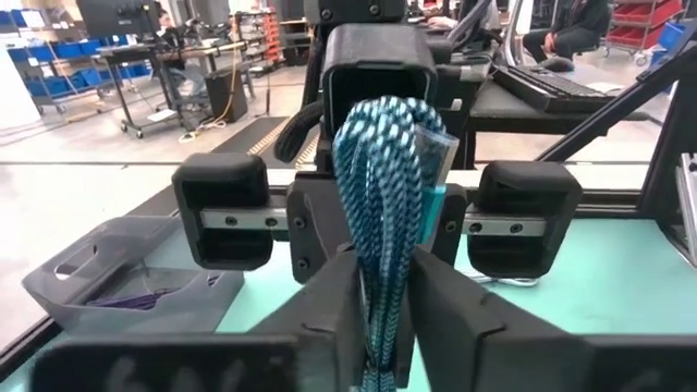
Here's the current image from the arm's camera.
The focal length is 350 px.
Q1. Is the surface at x=63, y=196 in excess of 1.5 m from the lens?
A1. yes

Q2. Which is farther away in this picture, the surface at x=582, y=257 or the surface at x=534, y=220? Use a full sentence.
A2. Comparing the surface at x=534, y=220 and the surface at x=582, y=257, the more distant object is the surface at x=582, y=257.

Q3. Tell me: the surface at x=37, y=186 or the surface at x=212, y=111, which is nearer the camera? Use a full sentence.
A3. Of the surface at x=37, y=186 and the surface at x=212, y=111, the lower depth value goes to the surface at x=37, y=186.

Q4. What depth does the camera see the surface at x=511, y=310 at? Use a full sentence.
A4. The surface at x=511, y=310 has a depth from the camera of 0.07 m.

Q5. Roughly how far is the surface at x=63, y=196 from the surface at x=582, y=257 in the actual scene? Use a full sentence.
A5. The Euclidean distance from the surface at x=63, y=196 to the surface at x=582, y=257 measures 3.62 m.

Q6. How distant is the surface at x=511, y=310 from the surface at x=37, y=186? Use a full sentence.
A6. The direct distance between the surface at x=37, y=186 and the surface at x=511, y=310 works out to 4.11 m.

